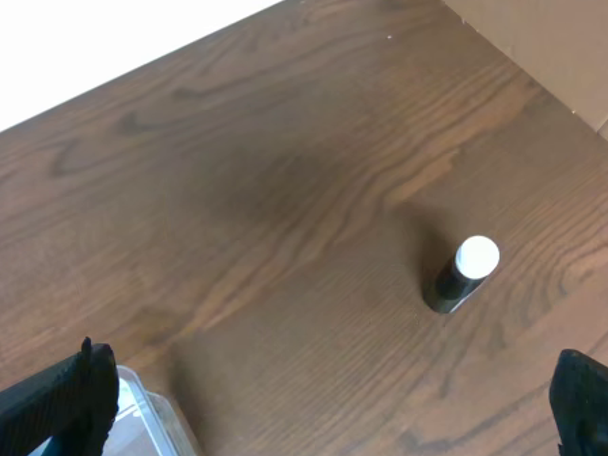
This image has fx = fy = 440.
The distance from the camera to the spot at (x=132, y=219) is 19.2 inches.
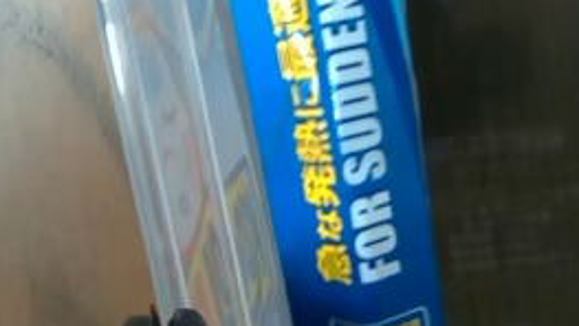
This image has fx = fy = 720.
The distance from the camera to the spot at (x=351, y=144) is 3.7 inches.
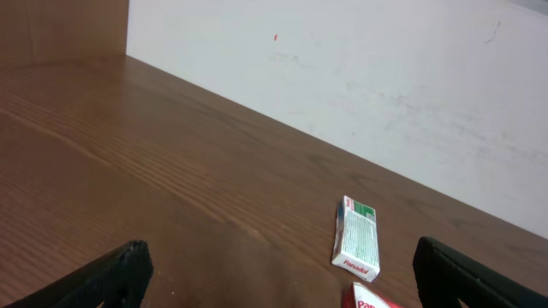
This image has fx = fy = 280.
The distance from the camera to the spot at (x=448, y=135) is 21.7 inches.
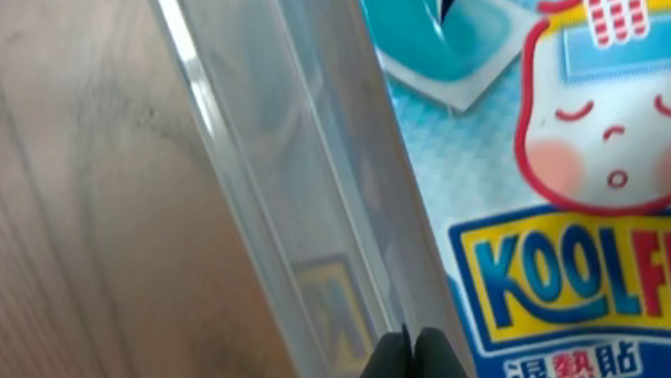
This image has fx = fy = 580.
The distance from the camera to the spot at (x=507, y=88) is 5.2 inches.
